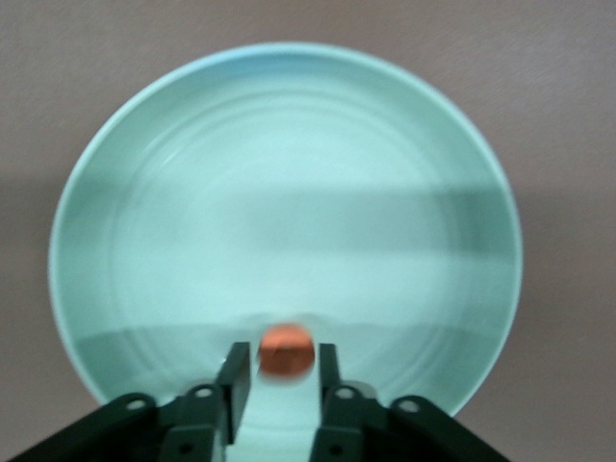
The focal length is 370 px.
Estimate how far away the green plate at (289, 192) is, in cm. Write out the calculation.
Physical size: about 19.4 cm
Edges: (55, 319), (508, 182)
Apparent size = sqrt((508 - 55)^2 + (319 - 182)^2) = 473 px
Depth = focal length * physical size / apparent size = 370 * 19.4 / 473 = 15.2 cm
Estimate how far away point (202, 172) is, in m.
0.162
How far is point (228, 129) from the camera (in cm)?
15.7
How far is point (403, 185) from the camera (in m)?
0.169
